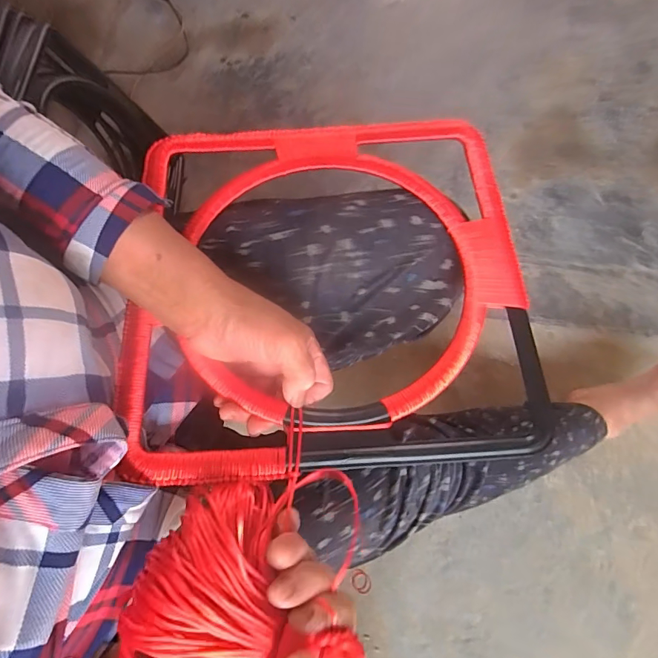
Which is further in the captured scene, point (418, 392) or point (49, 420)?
point (418, 392)

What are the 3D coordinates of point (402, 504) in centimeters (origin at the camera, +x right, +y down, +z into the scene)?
(7.7, 18.7, 44.4)

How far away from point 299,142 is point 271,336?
23.4 centimetres

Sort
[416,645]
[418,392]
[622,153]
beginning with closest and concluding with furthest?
[418,392] → [416,645] → [622,153]

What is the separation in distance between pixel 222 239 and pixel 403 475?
0.308 m

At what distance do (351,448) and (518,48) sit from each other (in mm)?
1169

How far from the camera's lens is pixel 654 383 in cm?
64.8

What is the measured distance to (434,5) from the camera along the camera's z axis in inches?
43.29

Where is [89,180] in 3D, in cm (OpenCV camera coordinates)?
(-16.8, -10.4, 28.9)

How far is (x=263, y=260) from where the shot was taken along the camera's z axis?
0.364m

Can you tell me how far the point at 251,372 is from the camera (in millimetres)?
348

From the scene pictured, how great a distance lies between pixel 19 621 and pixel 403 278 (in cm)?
34.0

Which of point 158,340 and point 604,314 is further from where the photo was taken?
point 604,314

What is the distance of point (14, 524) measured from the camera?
201mm

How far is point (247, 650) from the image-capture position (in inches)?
9.05

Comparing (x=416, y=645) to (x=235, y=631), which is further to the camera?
(x=416, y=645)

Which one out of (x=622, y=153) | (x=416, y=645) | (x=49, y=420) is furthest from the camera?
(x=622, y=153)

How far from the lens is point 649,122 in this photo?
1.022 metres

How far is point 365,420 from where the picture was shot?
31.8cm

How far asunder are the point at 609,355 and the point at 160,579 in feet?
2.687

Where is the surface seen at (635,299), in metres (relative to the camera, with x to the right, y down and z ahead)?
(0.601, -0.057, 0.853)

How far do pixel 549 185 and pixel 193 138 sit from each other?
82.9 cm

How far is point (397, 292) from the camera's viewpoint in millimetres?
387
